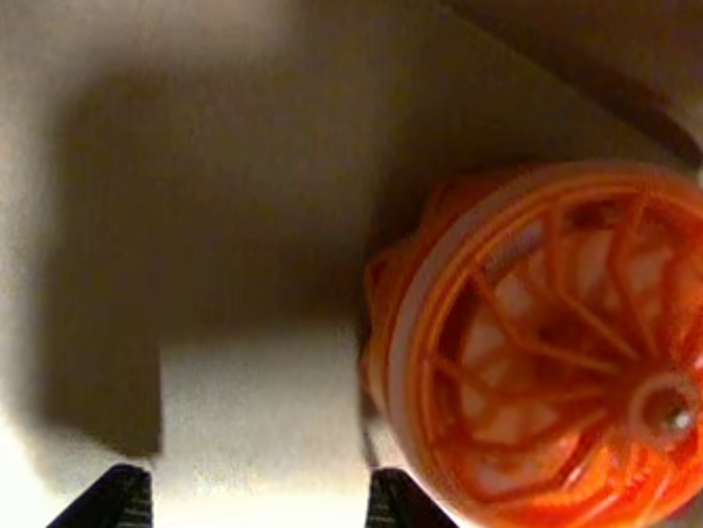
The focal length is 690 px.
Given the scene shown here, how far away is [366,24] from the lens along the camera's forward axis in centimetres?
9.8

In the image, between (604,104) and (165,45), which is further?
(604,104)

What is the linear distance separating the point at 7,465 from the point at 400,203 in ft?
0.233

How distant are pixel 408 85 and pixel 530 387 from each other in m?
0.045

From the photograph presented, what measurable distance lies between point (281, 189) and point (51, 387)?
1.76 inches

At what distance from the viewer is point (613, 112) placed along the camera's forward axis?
112mm

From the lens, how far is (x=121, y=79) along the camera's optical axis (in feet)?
0.295

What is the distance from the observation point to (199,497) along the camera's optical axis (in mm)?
106

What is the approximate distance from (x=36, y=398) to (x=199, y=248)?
0.108ft

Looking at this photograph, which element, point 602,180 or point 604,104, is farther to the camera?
point 604,104

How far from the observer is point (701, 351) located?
0.319 feet

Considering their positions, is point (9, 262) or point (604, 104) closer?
point (9, 262)

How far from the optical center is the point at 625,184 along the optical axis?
0.091 meters

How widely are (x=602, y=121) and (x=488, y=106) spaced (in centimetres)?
1.9

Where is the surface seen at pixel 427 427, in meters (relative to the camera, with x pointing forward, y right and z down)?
(0.088, 0.009, 0.021)

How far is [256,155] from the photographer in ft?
0.319

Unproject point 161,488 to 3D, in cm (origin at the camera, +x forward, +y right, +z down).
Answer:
(10.4, -3.0, 3.5)

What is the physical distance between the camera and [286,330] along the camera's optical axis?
10.4 cm

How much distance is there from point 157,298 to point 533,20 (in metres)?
0.065

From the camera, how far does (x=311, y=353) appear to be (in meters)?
0.106

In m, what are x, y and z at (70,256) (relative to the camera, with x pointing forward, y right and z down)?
(0.093, -0.040, -0.001)
